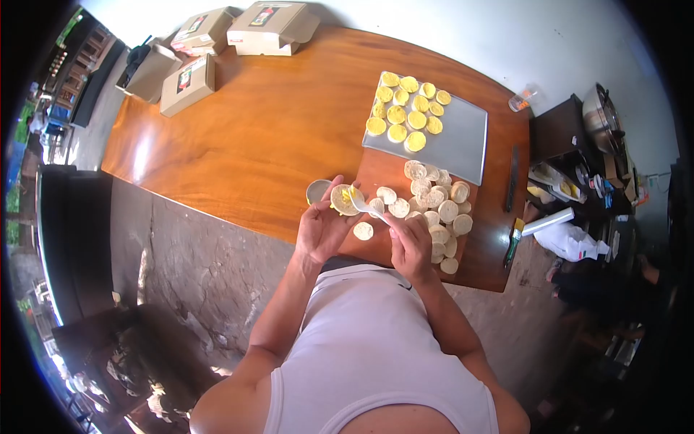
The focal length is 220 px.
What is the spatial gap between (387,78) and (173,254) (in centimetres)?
202.4

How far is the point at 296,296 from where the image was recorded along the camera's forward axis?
37.7 centimetres

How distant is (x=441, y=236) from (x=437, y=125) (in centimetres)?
38.6

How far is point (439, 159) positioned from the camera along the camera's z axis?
0.702 m

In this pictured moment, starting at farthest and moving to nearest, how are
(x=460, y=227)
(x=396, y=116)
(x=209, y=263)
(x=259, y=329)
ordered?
1. (x=209, y=263)
2. (x=396, y=116)
3. (x=460, y=227)
4. (x=259, y=329)

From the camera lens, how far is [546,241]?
127.2cm

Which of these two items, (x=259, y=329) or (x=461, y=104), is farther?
(x=461, y=104)

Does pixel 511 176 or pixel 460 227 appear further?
pixel 511 176

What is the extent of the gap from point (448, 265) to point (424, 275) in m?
0.361

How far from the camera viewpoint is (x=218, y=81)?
2.308ft

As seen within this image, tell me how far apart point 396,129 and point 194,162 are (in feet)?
2.491

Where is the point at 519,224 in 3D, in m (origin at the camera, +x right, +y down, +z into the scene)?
(0.703, 0.037, 0.703)

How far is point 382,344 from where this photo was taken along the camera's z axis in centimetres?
25.4

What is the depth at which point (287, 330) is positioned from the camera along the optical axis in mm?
366

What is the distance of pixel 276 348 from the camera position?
35.2cm

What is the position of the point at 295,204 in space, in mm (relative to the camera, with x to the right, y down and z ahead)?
(-162, -35, 701)

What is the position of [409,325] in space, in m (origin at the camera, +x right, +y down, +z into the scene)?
(0.103, 0.180, 0.323)

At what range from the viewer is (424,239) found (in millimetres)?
354

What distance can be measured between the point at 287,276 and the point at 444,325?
0.321 m

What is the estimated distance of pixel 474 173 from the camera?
69.7 centimetres

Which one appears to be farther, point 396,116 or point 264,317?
point 396,116

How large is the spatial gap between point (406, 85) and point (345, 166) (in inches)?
15.35

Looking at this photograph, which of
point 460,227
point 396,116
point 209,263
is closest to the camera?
point 460,227
